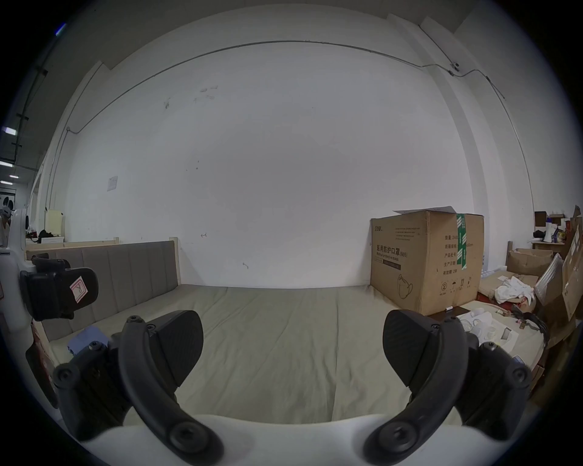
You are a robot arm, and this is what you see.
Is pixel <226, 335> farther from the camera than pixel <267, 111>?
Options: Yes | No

No

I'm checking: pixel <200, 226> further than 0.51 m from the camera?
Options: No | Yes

Yes

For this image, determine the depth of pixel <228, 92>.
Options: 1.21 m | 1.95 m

1.21 m

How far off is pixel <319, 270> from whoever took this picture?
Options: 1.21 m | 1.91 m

1.21 m

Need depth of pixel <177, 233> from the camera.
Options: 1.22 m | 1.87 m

1.22 m

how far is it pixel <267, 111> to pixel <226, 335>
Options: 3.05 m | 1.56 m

1.56 m

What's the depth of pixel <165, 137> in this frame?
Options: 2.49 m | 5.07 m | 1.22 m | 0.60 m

1.22 m

